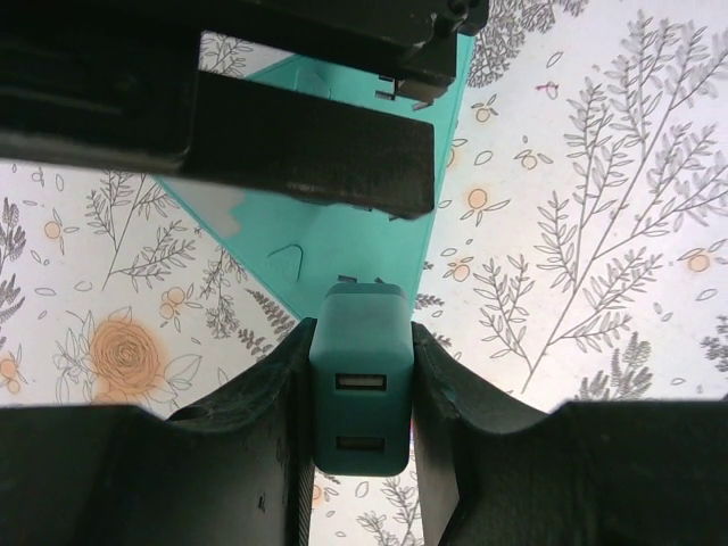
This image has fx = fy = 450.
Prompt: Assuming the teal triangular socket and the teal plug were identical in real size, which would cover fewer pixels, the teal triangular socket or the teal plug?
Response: the teal triangular socket

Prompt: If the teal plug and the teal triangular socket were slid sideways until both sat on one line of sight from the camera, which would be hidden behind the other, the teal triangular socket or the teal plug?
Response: the teal triangular socket

